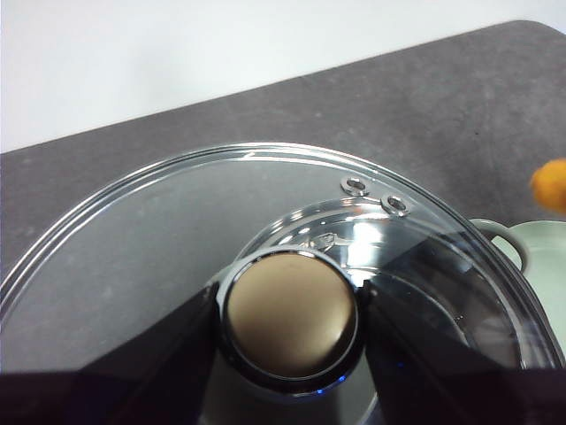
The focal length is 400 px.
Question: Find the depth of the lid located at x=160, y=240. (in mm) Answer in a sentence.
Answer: It's roughly 182 millimetres from the lens.

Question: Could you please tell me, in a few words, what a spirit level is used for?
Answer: Checking whether a surface is level.

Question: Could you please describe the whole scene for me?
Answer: A clear, round lid with a shiny rim fills much of the view, with a round, brownish knob close to the camera. Beneath and behind it is a dark grey surface with a pale area beyond. At the right edge, part of a pale green dish-like item with a handle and a blurry orange object can be seen.

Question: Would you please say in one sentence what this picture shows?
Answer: The picture shows a close-up of a transparent lid with a round knob above a dark grey surface, with a pale green item partly visible at the right.

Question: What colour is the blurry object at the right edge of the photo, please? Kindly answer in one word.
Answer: Orange

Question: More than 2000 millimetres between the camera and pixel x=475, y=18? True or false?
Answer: false

